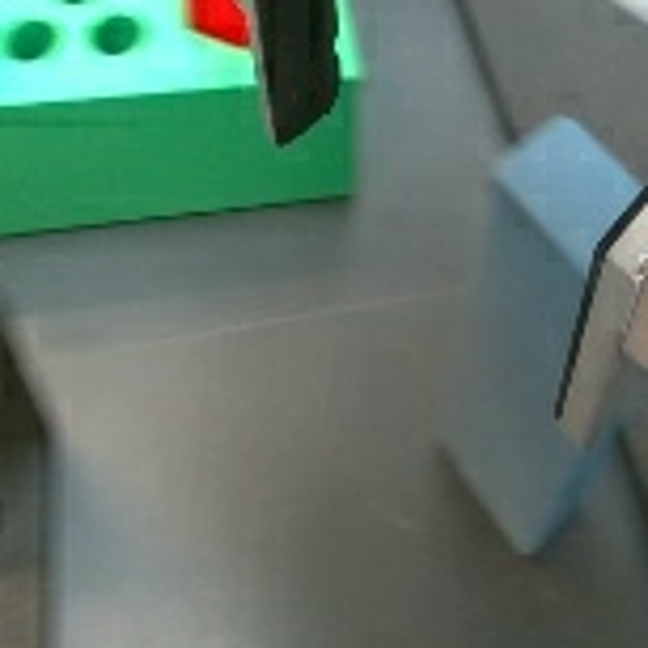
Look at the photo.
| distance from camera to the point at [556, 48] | 31.5 cm. |
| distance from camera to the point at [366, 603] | 21.9 cm. |
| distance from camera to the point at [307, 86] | 15.9 cm. |
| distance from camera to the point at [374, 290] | 28.3 cm. |
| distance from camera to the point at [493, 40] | 35.0 cm. |
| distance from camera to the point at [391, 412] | 25.4 cm. |
